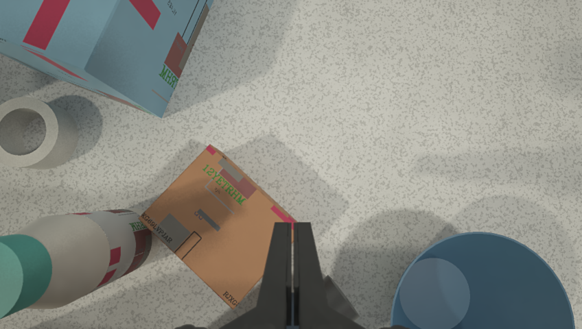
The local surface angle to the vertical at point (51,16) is 90°.
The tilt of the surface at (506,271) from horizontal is 64°.
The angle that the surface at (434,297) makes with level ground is 0°.
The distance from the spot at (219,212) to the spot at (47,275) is 3.1 inches.
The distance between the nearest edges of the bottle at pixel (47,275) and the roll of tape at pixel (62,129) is 2.1 inches.
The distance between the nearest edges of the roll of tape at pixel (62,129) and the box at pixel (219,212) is 3.2 inches.
